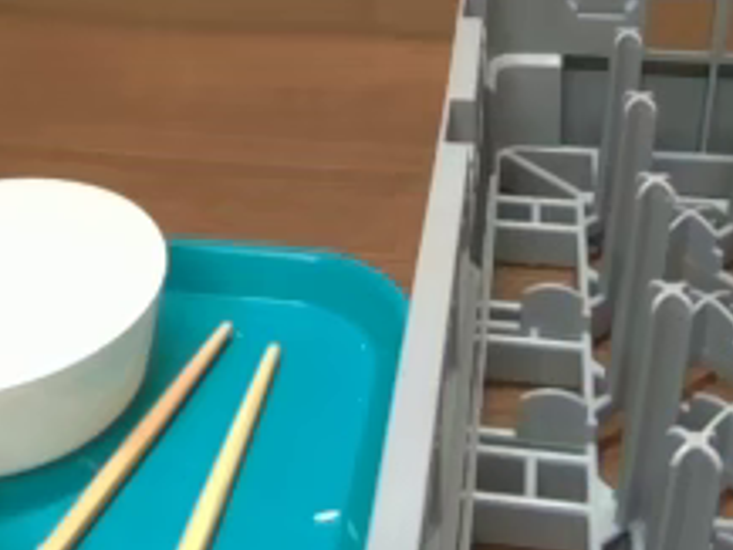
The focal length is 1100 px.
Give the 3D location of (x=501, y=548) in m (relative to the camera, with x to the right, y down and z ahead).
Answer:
(0.038, 0.077, 0.324)

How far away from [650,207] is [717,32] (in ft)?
0.512

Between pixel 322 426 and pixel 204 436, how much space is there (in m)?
0.038

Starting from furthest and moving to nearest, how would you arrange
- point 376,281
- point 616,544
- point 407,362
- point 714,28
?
point 714,28, point 376,281, point 616,544, point 407,362

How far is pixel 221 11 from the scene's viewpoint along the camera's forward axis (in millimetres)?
641

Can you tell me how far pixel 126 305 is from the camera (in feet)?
1.140

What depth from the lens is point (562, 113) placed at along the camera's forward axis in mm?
467

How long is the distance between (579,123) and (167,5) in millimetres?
291

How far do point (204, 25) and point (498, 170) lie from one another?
0.842ft

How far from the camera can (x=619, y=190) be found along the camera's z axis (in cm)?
42.3

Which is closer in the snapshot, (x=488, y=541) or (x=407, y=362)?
(x=407, y=362)

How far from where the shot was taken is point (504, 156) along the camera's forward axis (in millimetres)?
466

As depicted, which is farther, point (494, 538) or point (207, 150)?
point (207, 150)

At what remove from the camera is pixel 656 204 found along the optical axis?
31.6cm

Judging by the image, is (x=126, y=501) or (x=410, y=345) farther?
(x=126, y=501)

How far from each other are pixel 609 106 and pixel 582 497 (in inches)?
7.44

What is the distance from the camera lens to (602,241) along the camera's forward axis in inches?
16.26

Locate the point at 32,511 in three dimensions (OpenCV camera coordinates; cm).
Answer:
(-10.0, 7.0, 33.3)

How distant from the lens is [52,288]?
0.389m

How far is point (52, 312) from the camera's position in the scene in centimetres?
38.5

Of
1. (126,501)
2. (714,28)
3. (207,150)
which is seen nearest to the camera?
(126,501)

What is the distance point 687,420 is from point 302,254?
0.500ft

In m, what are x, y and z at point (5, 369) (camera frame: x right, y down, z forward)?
(-0.122, 0.031, 0.373)
